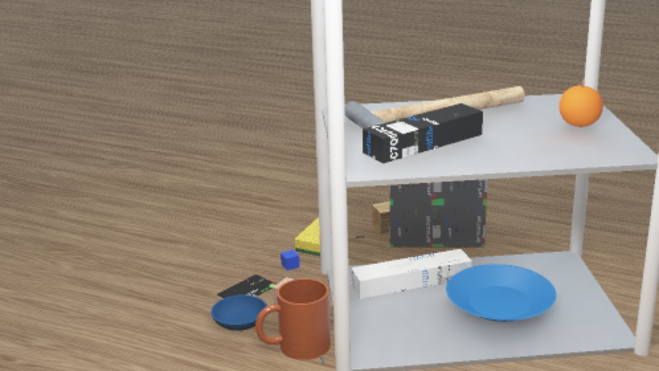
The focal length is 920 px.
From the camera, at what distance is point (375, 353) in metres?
1.31

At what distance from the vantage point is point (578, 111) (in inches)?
50.44

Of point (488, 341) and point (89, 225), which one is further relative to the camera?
point (89, 225)

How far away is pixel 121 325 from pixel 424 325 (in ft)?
1.51

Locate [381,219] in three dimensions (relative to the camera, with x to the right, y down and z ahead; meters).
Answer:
(0.095, 0.061, 1.655)

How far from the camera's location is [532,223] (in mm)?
1685

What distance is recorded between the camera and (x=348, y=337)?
1242 millimetres

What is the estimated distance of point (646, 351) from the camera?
128.9cm

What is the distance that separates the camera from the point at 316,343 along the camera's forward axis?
1307 mm

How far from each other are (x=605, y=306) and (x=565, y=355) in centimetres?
15.0

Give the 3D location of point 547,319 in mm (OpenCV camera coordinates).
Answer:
(328, 203, 1371)

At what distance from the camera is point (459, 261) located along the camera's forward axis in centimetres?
147.5

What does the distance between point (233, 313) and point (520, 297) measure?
0.45 meters

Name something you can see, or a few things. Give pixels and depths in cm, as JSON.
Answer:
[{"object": "box", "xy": [421, 133], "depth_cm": 122.7}, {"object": "bowl", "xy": [237, 312], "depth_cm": 142.7}, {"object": "plate", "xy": [500, 292], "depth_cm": 144.2}, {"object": "hammer", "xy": [475, 101], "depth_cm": 137.0}]

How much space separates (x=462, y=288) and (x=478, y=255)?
153 mm

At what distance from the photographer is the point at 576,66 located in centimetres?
257.3
